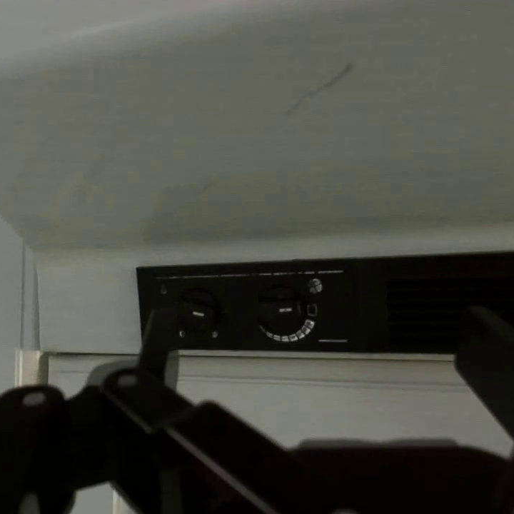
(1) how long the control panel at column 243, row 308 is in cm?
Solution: 12.9cm.
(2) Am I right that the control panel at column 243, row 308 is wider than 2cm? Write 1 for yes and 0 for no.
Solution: 1
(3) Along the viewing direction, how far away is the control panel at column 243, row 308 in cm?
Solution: 29.8cm.
